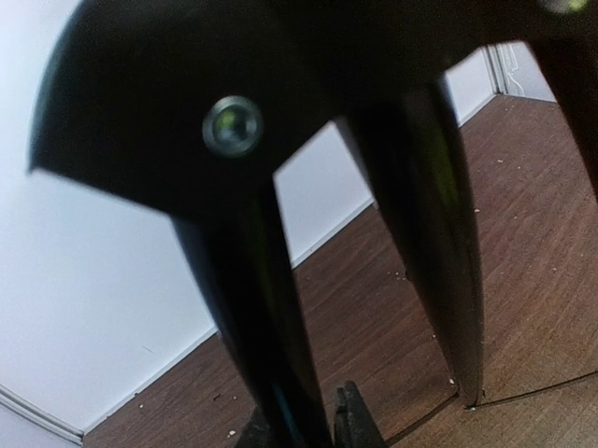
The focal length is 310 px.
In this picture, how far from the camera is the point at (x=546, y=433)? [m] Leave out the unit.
0.165
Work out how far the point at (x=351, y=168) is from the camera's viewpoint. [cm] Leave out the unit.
49.5
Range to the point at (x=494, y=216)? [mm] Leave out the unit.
349
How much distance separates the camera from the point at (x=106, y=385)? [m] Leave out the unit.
0.445
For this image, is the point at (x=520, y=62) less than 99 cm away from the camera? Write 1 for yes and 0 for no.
1
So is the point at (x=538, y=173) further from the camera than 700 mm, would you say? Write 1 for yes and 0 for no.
0
